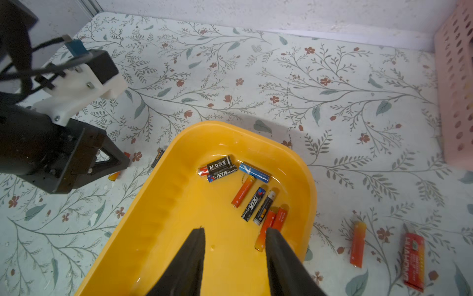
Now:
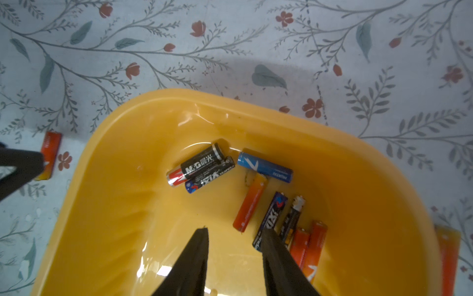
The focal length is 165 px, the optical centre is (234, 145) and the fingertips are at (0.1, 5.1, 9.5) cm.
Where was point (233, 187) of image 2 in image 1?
[234, 181]
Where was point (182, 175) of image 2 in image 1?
[207, 169]
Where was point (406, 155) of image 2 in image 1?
[338, 178]
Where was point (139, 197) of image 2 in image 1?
[181, 178]
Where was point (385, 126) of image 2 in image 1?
[326, 160]
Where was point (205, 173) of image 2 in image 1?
[220, 171]
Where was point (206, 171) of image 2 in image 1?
[220, 170]
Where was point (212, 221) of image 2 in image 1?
[219, 199]
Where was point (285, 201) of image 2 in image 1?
[264, 192]
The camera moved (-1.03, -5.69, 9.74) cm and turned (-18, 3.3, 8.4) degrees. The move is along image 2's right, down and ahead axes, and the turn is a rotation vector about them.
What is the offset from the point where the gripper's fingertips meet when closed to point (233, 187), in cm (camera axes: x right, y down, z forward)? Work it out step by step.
In image 1: (234, 181)
Lens distortion: small
Without the rotation = (234, 181) rotated by (18, -3.3, -8.4) degrees = (226, 129)
Disparity in y = 129 - 187 = -58 px
Pixels from centre = 129 - 145 = -16 px
Depth = (focal length * move down - pixels from centre * move ahead) / disparity = (165 * (-5.69) - (-16) * 9.74) / (-58) = (-938.85 - (-155.84)) / (-58) = -783.01 / (-58) = 13.5 cm
Right of the camera: about -0.1 cm
Down from the camera: about 3.2 cm
Offset = (right, down, depth) - fingertips = (-0.1, 3.2, 13.5) - (0.1, 5.1, 9.5) = (-0.2, -1.9, 4.0) cm
Between the fingers? no
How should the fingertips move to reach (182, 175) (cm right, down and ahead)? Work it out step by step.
In image 1: (207, 169)
Lens distortion: small
Without the rotation = (207, 169) rotated by (18, -3.3, -8.4) degrees = (197, 121)
Disparity in y = 121 - 175 = -54 px
Pixels from centre = 121 - 145 = -24 px
Depth = (focal length * move down - pixels from centre * move ahead) / disparity = (165 * (-5.69) - (-24) * 9.74) / (-54) = (-938.85 - (-233.76)) / (-54) = -705.09 / (-54) = 13.1 cm
Right of the camera: about -4.1 cm
Down from the camera: about 2.2 cm
Offset = (right, down, depth) - fingertips = (-4.1, 2.2, 13.1) - (0.1, 5.1, 9.5) = (-4.2, -2.9, 3.6) cm
Between the fingers? no
